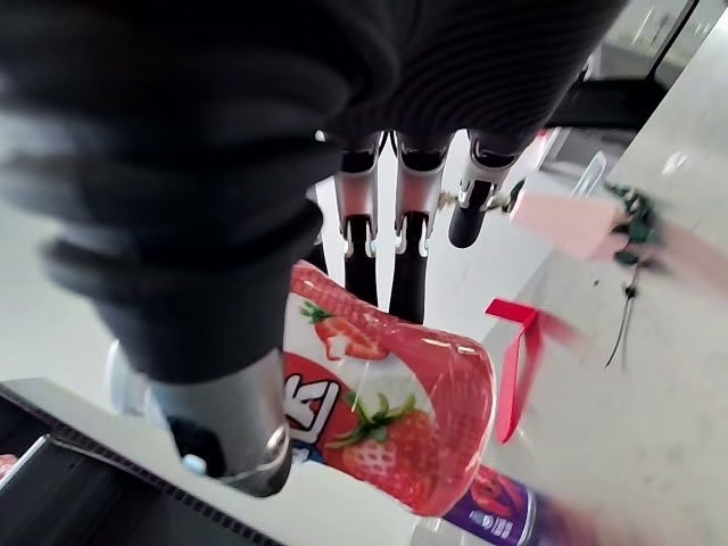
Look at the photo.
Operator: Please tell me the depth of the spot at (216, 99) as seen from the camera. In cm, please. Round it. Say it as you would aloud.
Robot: Four centimetres
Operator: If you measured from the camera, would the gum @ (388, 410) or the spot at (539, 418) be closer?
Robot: The gum @ (388, 410)
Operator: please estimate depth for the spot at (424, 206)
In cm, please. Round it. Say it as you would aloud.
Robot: Fifteen centimetres
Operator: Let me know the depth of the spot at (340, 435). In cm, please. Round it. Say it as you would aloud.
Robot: Ten centimetres
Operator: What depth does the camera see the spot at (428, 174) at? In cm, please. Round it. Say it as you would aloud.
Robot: Fourteen centimetres
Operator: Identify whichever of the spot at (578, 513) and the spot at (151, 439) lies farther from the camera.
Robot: The spot at (151, 439)
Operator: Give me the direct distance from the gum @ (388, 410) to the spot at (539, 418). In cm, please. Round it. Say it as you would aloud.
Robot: Thirty-seven centimetres
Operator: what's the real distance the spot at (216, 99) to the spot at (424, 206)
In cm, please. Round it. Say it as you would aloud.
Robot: Twelve centimetres
